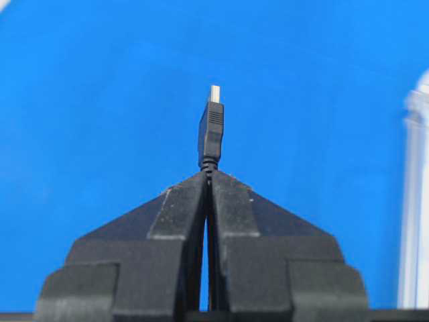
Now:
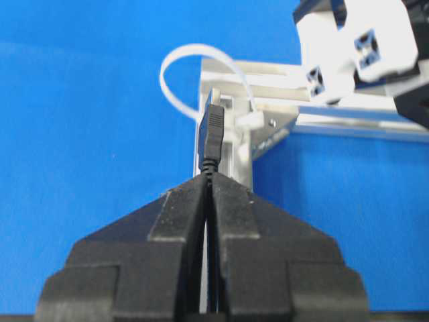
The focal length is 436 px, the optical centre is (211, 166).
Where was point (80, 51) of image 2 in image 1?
[308, 52]
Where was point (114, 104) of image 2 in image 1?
[338, 102]
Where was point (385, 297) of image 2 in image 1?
out of view
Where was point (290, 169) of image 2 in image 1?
out of view
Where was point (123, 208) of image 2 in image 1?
[348, 189]
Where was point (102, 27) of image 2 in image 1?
[326, 36]
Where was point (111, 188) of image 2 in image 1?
[337, 171]
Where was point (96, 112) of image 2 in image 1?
[323, 105]
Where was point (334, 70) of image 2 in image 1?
out of view
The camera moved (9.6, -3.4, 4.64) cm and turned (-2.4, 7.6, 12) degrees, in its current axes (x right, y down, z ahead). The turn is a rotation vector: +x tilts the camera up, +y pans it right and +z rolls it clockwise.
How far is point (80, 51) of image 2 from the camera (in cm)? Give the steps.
In image 1: (308, 52)
Lens distortion: small
With the camera's turn undone = (308, 52) rotated by (2.4, -7.6, -12) degrees = (223, 23)
Shift in x = 223 - 80 = 143 px
Pixels from centre = 223 - 211 = 12 px
Depth = (focal length · move right - pixels from centre · move ahead) / shift = (436 · 9.6 - 12 · 4.64) / 143 = (4185.6 - 55.68) / 143 = 4129.92 / 143 = 28.9 cm
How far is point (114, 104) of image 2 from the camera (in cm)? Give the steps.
In image 1: (338, 102)
Lens distortion: small
With the camera's turn undone = (338, 102) rotated by (2.4, -7.6, -12) degrees = (261, 67)
Shift in x = 261 - 114 = 147 px
Pixels from centre = 261 - 211 = 50 px
Depth = (focal length · move right - pixels from centre · move ahead) / shift = (436 · 9.6 - 50 · 4.64) / 147 = (4185.6 - 232) / 147 = 3953.6 / 147 = 26.9 cm
